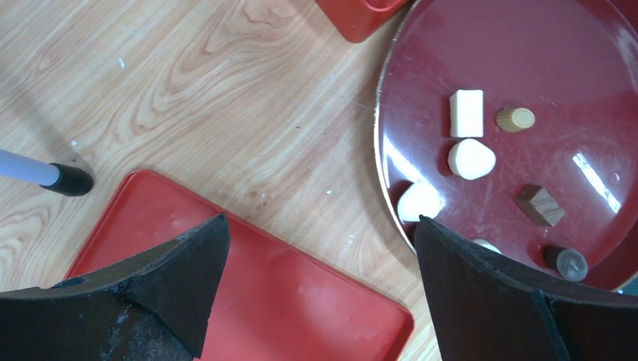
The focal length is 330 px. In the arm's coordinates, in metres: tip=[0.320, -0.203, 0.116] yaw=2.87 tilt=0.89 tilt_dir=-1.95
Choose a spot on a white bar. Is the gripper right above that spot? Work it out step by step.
White bar: at (22, 168)
Going straight down, the gripper lands at: (303, 204)
Offset right in the picture ≈ -0.159 m
Offset up in the picture ≈ 0.022 m
Picture right, in the arm's axes = (cos(yaw), sin(yaw)) = (cos(2.87), sin(2.87)) = (-0.963, 0.268)
Picture up, in the arm's axes = (-sin(yaw), cos(yaw)) = (-0.268, -0.963)
Move = offset right · picture right + offset up · picture up = -0.159 · (-0.963, 0.268) + 0.022 · (-0.268, -0.963) = (0.147, -0.064) m
New position = tip + move = (0.320, -0.203) + (0.147, -0.064) = (0.467, -0.267) m
Length of the move = √(0.147² + (-0.064)²) = 0.160 m
Lined up (within 0.02 m)? 0.160 ≥ 0.02, so no
